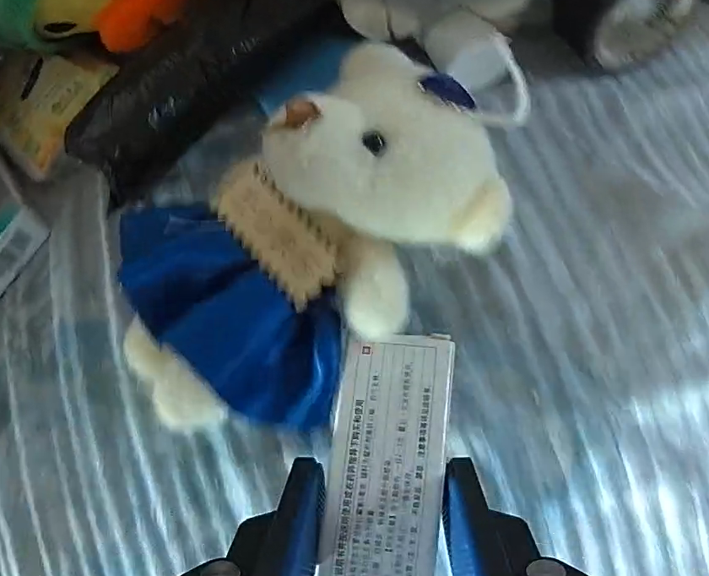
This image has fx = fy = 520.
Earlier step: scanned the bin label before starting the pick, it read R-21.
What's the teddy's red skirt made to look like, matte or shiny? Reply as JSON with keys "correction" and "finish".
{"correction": "the skirt is blue, not red", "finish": "shiny"}
What depth does the camera see the point at (28,408) at, in inches?
roughly 7.0 inches
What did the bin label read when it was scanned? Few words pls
It read R-21.
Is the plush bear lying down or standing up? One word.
Lying
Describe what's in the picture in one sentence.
A gripper is at a white box with printed text, next to a cream teddy bear in a blue skirt lying on a striped grey-blue cloth, with other items along the top and left edges.
Where along the depth axis is the point at (444,355), counting from the camera, in inches?
roughly 5.0 inches
Checking: how far is the point at (330,246) from my camera right now, in inches?
roughly 5.6 inches
Pick the nearer of the point at (46,494) and the flat white box at (390,488).
the flat white box at (390,488)
